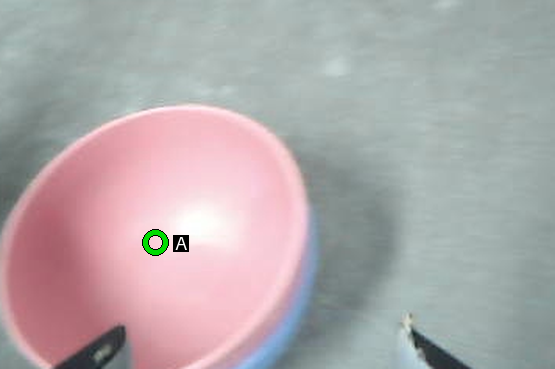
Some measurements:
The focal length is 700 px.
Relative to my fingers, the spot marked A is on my left.
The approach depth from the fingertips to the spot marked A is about twenty-five centimetres.
